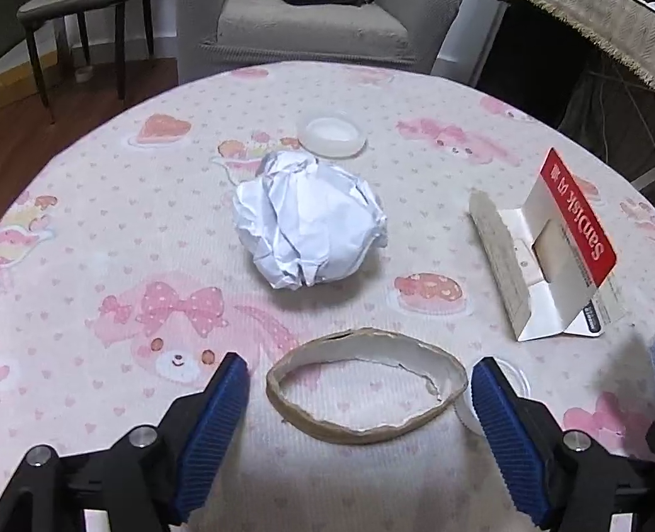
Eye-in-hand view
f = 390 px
**does point (x=520, y=473) exceed 4 cm in distance from the camera
True or false?**
true

**does point (x=204, y=150) exceed 33 cm in distance from the camera
True or false?**
false

**does point (x=459, y=172) exceed 10 cm in distance from the camera
True or false?**
true

**does point (x=577, y=377) exceed 7 cm in distance from the camera
True or false?**
true

**does point (x=49, y=168) exceed 10 cm in distance from the camera
True or false?**
true

**does point (x=283, y=283) exceed 20 cm in distance from the camera
True or false?**
false

**Distance between point (x=520, y=473) and point (x=577, y=377) please
(in centimeters) A rough figure will do.**
about 10 cm

